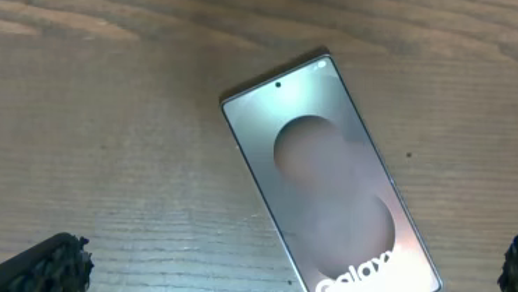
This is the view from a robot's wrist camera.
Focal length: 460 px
Find the left/right offset of the phone @ 344,222 relative to the tips of the gripper. In inches, please. A rough figure will do. Use a full sentence.
The arm's lateral step to align the jaws with the phone @ 344,222 is 1 in to the right.
gripper pushed 10 in where it points... still short of the phone @ 344,222?
No.
